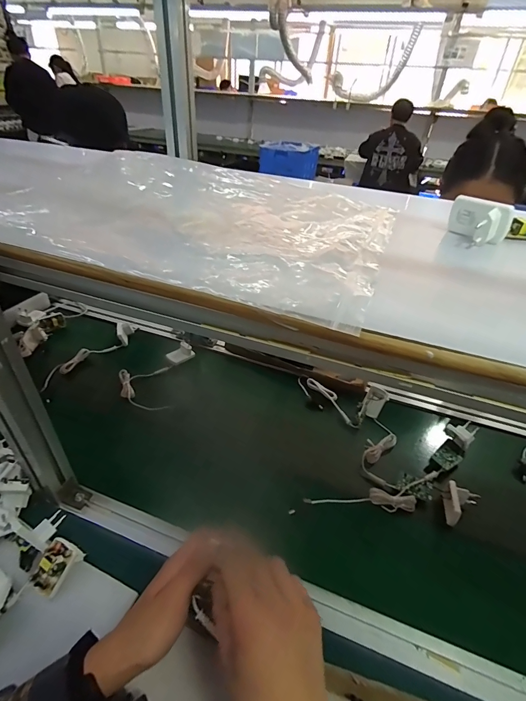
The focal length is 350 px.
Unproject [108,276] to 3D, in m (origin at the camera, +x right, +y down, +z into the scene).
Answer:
(-0.129, -0.062, 0.296)

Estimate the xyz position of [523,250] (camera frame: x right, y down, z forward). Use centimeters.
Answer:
(29.0, -11.2, 39.5)

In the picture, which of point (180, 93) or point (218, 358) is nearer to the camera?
point (180, 93)

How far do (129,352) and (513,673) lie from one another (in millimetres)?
849

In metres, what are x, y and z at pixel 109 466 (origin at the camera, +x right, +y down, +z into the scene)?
(-0.274, 0.208, 0.635)

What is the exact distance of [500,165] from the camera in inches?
28.70

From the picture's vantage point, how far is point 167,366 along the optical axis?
2.612 feet

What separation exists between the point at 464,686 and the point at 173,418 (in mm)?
587

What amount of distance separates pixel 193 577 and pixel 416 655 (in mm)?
291

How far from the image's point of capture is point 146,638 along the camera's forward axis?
1.064ft

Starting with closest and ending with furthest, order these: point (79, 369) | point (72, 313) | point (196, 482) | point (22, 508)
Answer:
point (22, 508) → point (196, 482) → point (79, 369) → point (72, 313)

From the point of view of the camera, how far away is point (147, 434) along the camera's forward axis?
0.701 metres

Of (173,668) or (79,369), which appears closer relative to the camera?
(173,668)

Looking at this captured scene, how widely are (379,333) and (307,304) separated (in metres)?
0.053

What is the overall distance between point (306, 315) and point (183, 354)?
2.010ft

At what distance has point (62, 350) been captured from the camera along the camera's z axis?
0.858 m

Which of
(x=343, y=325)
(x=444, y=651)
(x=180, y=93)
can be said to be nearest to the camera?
(x=343, y=325)

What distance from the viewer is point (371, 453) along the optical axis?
24.58 inches

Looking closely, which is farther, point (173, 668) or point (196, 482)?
point (196, 482)

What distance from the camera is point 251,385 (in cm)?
80.7

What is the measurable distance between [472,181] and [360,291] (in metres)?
0.657

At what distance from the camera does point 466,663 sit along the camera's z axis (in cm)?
41.6

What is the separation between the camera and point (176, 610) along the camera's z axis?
1.098 feet
